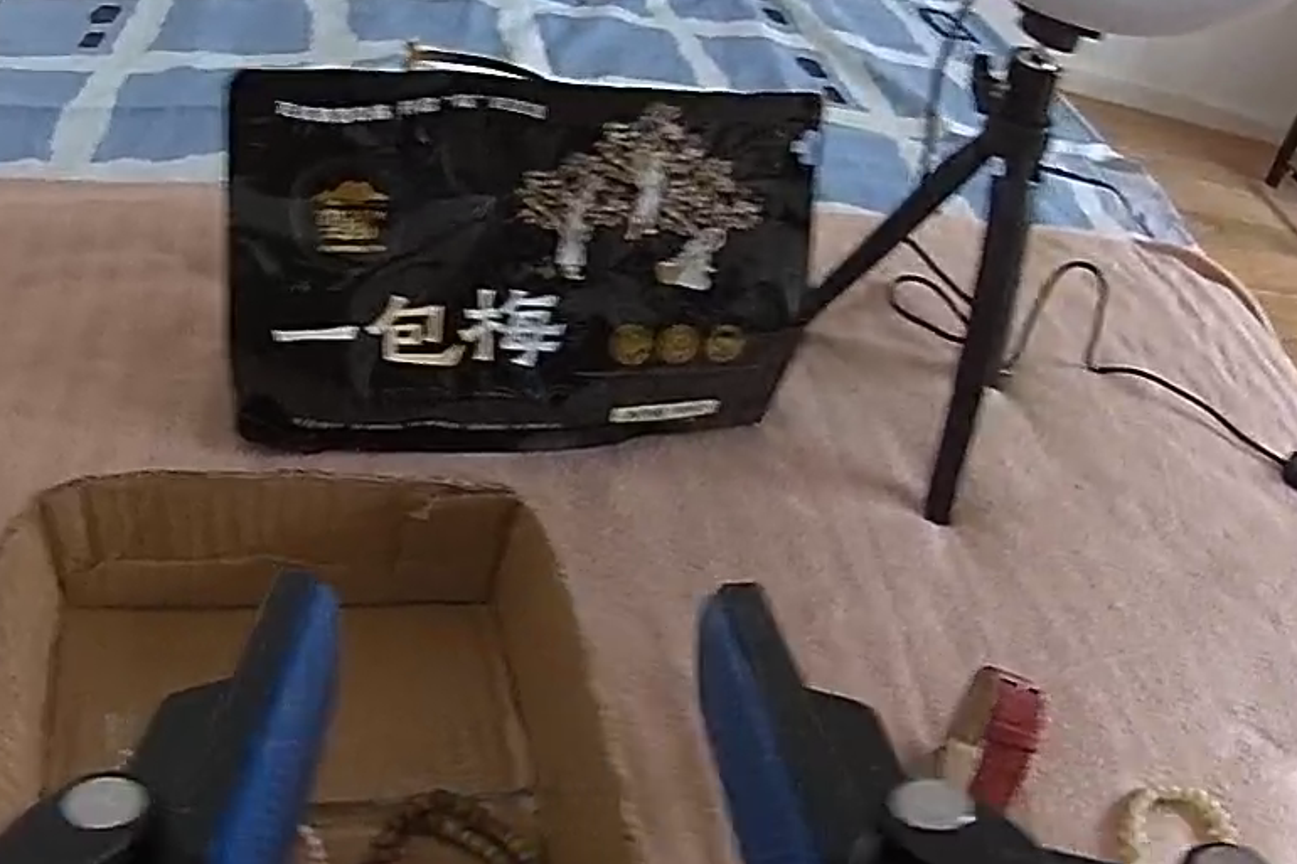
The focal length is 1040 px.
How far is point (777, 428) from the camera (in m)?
0.471
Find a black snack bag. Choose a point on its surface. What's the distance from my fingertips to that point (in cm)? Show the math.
Where the fingertips would meet: at (507, 614), depth ≈ 13.1 cm
Black snack bag: at (517, 273), depth ≈ 40.5 cm
Ahead = object depth - fingertip depth = 40.5 - 13.1 = 27.4 cm
Right of the fingertips ≈ 0.3 cm
Down from the fingertips ≈ -6.2 cm
Straight-line distance = √(ahead² + right² + down²) = √(27.4² + 0.3² + (-6.2)²) = 28.1 cm
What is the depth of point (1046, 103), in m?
0.382
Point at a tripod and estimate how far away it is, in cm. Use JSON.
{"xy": [996, 250], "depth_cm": 40.8}
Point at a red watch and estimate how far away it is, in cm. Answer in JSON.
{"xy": [1001, 730], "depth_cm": 29.5}
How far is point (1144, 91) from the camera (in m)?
1.821
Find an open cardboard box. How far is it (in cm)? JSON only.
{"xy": [19, 613], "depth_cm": 29.0}
